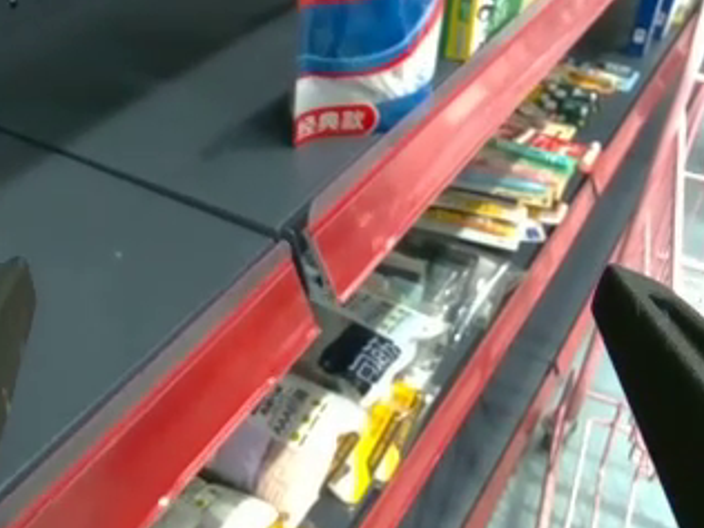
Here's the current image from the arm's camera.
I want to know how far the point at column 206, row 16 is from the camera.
roughly 51.6cm
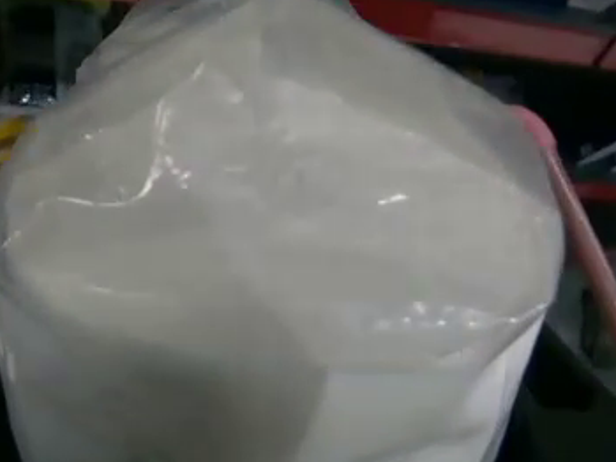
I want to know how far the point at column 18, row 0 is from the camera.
roughly 68.2cm
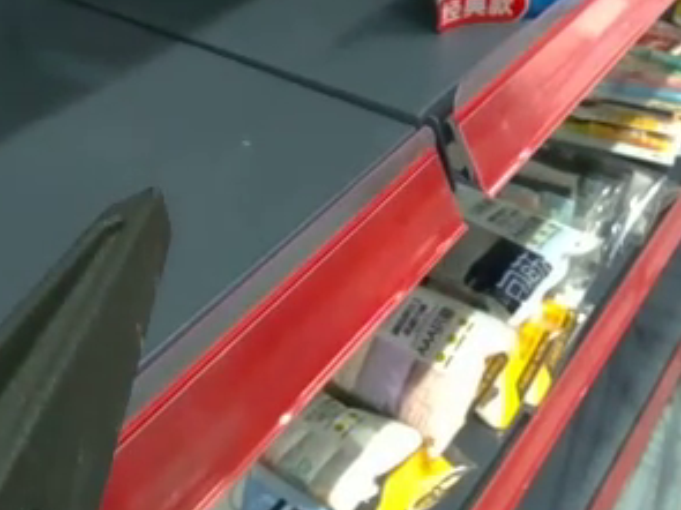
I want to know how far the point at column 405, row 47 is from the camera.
roughly 34.1cm
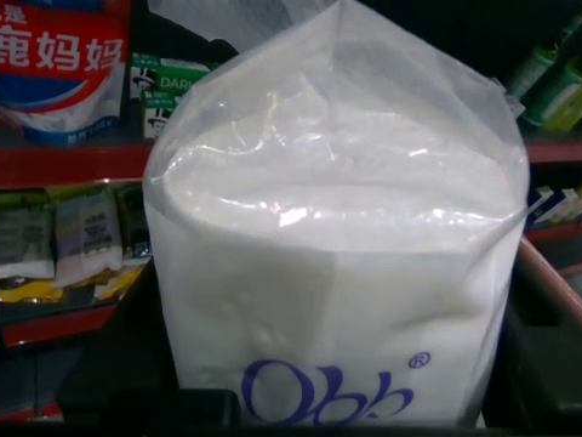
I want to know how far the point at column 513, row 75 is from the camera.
roughly 70.4cm
